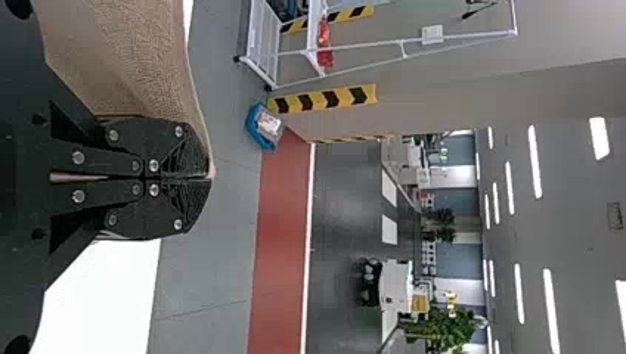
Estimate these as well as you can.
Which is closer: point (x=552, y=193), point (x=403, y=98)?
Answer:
Point (x=403, y=98).
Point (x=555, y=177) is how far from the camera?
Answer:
4.60 m or so.
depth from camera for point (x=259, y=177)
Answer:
2.24 m or so.
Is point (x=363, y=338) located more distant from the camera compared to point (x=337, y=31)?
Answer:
Yes.
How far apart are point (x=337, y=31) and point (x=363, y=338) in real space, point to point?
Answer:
Roughly 4.18 m.
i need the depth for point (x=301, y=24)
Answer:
2.39 m.
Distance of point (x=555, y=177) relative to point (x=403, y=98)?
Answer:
Close to 3.89 m.
